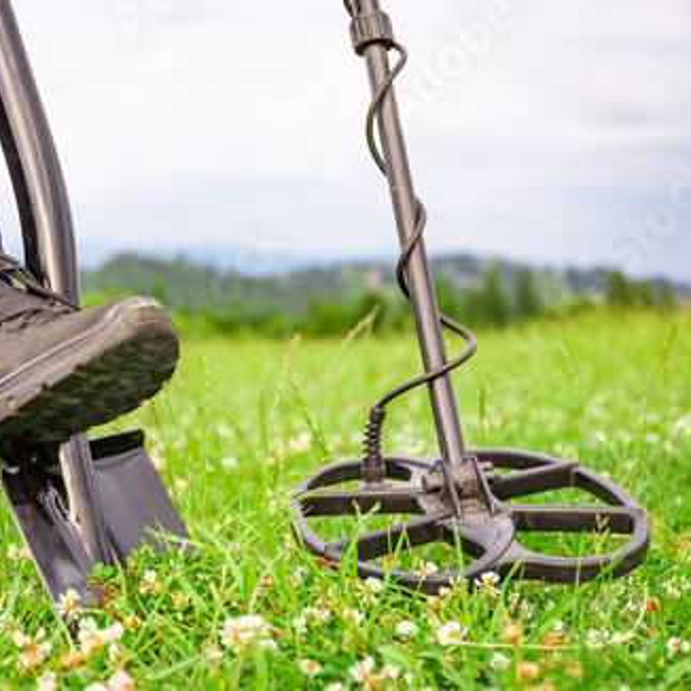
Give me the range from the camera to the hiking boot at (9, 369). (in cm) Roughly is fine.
96 cm.

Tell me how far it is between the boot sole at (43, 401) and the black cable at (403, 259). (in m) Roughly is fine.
0.35 m.

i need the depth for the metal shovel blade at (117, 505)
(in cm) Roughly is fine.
109 cm.

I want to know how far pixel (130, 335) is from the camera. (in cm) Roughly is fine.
91 cm.

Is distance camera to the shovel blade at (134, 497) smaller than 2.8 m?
Yes.

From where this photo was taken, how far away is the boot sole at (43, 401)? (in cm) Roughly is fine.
94 cm.

